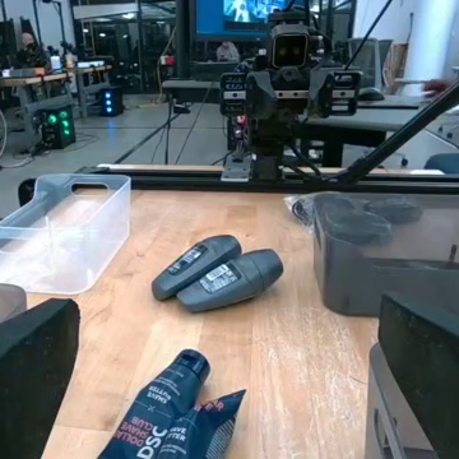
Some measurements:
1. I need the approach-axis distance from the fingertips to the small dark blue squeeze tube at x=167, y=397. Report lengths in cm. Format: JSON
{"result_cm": 13.1}
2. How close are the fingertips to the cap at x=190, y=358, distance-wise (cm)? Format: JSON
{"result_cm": 21.8}
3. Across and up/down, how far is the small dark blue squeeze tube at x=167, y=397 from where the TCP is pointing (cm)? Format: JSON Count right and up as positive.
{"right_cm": -2.6, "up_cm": -14.7}
